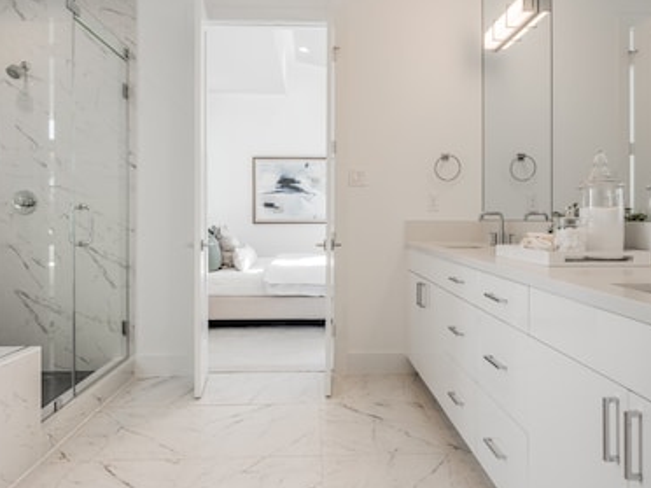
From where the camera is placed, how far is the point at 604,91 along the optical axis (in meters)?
2.10

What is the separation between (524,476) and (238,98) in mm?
5572

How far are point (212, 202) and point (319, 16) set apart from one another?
133 inches

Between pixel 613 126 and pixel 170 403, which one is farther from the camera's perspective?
pixel 170 403

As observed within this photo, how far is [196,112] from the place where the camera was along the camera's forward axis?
9.14ft

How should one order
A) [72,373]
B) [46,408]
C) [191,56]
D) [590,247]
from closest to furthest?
[590,247] < [46,408] < [72,373] < [191,56]

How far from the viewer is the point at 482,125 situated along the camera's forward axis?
3334mm

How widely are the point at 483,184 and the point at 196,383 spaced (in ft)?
6.85

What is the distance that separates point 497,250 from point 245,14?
7.03ft

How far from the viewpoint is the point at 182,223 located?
3.31m

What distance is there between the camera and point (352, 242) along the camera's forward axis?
3334 mm

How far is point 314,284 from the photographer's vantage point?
451cm

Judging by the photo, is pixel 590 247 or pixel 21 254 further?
pixel 21 254

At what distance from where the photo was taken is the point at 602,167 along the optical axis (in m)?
1.99

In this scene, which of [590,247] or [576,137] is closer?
[590,247]

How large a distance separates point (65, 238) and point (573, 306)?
8.18ft

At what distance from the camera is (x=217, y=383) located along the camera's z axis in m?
3.17

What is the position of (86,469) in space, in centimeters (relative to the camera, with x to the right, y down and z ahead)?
(-93, 88, 210)

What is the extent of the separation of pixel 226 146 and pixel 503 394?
17.1 ft

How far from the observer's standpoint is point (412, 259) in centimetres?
317

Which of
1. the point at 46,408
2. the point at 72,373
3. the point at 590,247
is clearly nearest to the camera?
the point at 590,247

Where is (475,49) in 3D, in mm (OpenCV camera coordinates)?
(955, -1243, 3312)

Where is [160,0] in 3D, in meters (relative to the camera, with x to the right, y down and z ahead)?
(-1.04, -1.53, 3.24)
